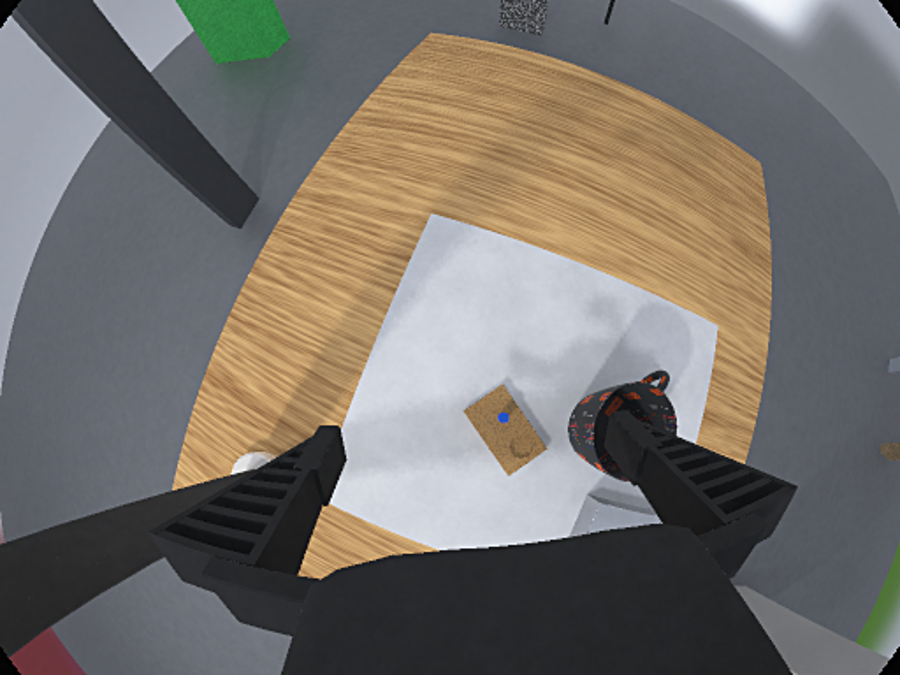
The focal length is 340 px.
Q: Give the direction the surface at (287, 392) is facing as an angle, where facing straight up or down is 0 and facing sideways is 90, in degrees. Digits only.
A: 0
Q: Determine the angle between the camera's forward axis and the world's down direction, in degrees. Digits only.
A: 12
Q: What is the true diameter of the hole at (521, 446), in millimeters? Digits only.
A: 26
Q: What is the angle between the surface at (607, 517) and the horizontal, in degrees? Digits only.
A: 1
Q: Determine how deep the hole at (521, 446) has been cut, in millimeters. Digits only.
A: 5
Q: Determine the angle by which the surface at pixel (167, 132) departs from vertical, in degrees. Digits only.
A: 0
